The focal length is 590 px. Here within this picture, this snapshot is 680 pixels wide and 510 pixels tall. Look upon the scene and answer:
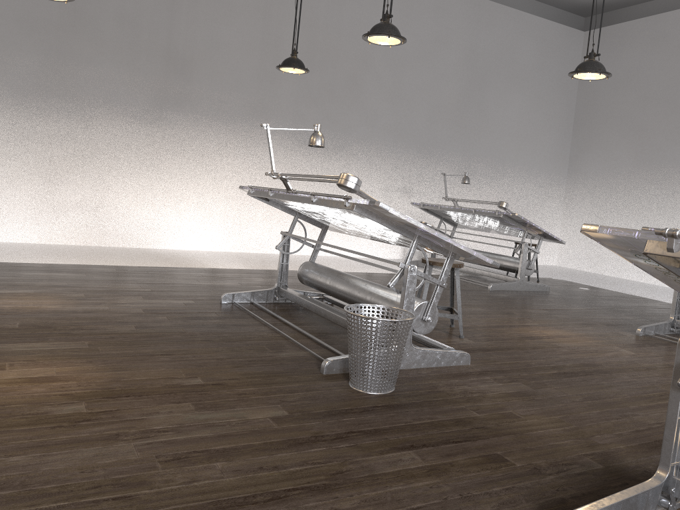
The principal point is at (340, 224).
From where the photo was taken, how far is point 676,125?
9215 millimetres

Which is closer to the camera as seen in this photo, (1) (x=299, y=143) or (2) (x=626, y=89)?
(1) (x=299, y=143)

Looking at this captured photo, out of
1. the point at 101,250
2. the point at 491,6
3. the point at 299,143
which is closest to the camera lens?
the point at 101,250

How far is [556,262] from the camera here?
36.3ft

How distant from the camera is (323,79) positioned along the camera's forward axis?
840 cm

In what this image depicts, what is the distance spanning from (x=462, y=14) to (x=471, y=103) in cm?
143

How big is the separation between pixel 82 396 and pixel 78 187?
17.0 ft

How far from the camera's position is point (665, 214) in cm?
927

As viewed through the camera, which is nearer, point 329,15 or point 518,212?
point 329,15

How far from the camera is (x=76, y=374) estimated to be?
104 inches

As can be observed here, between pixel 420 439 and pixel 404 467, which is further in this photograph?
pixel 420 439

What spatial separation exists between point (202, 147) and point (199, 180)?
442 mm

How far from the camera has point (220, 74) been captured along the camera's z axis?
769 cm

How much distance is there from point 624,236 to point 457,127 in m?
8.18

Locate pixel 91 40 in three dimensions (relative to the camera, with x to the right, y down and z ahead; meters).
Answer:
(-2.92, -2.16, 6.92)

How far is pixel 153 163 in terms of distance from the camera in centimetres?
739

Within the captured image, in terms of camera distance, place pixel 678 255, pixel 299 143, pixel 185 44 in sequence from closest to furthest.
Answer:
pixel 678 255
pixel 185 44
pixel 299 143

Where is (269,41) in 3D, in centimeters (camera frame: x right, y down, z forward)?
(-95, -248, 797)

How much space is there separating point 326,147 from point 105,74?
121 inches

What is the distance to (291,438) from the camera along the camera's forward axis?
7.21ft

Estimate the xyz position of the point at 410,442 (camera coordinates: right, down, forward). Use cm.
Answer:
(27, 84, 227)

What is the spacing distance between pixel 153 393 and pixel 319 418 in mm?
722

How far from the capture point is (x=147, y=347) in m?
3.16
